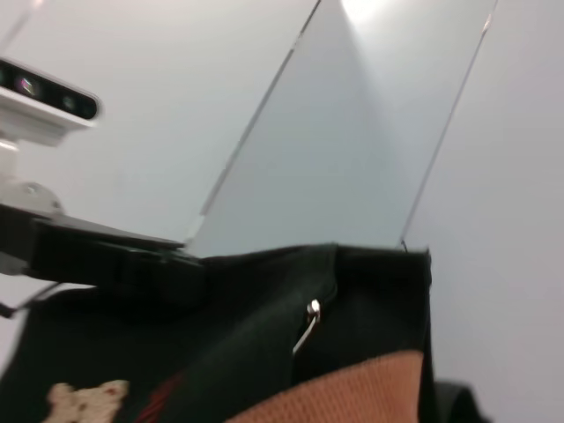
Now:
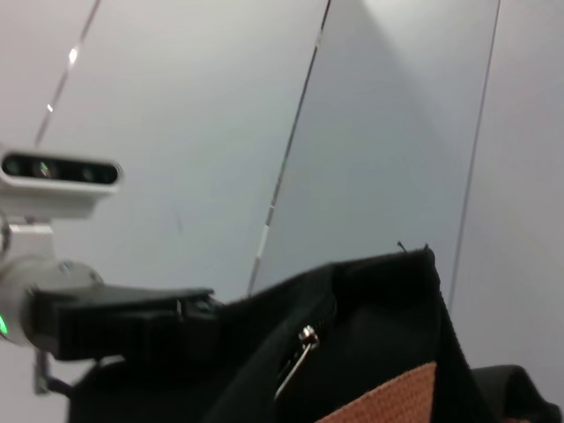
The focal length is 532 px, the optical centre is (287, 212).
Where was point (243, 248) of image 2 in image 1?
[174, 222]
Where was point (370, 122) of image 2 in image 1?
[328, 131]
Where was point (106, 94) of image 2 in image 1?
[74, 29]
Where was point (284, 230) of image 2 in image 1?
[218, 214]
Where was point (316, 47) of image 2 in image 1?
[293, 48]
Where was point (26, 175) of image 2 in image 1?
[8, 87]
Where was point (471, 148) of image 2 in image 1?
[417, 180]
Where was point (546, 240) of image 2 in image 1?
[466, 279]
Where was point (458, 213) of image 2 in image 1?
[392, 237]
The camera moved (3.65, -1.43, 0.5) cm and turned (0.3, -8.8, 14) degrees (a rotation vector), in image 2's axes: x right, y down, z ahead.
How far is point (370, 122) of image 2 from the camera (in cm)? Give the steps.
Match in image 1: (328, 131)
Lens distortion: small
Without the rotation = (328, 131) rotated by (-0.3, 8.8, -14) degrees = (390, 114)
Parallax in x = 390 - 370 = 20 px
Pixels from centre = 390 - 287 = 103 px
Depth = (focal length * move right - pixels from centre * move ahead) / parallax = (532 * 3.65 - 103 * 0.5) / 20 = (1941.8 - 51.5) / 20 = 1890.3 / 20 = 94.5 cm
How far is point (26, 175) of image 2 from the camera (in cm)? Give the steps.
Match in image 1: (8, 87)
Lens distortion: small
Without the rotation = (8, 87) rotated by (-0.3, 8.8, -14) degrees = (85, 155)
Parallax in x = 85 - 26 = 59 px
Pixels from centre = 85 - 287 = -202 px
Depth = (focal length * move right - pixels from centre * move ahead) / parallax = (532 * 3.65 - (-202) * 0.5) / 59 = (1941.8 - (-101)) / 59 = 2042.8 / 59 = 34.6 cm
